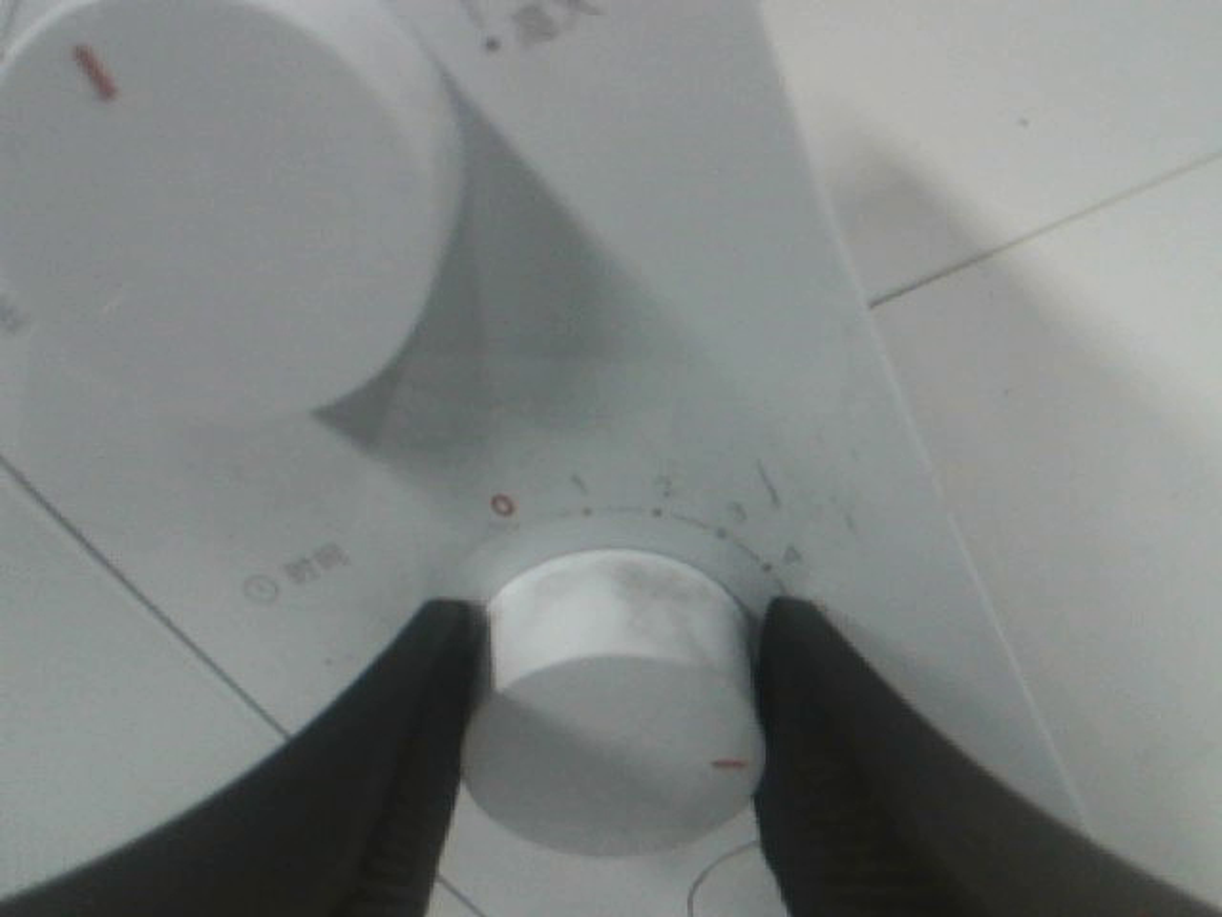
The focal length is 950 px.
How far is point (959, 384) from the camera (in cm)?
30.8
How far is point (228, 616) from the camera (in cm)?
11.9
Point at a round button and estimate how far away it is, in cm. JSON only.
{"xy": [613, 746], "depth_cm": 10.6}
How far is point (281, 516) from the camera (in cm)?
11.1
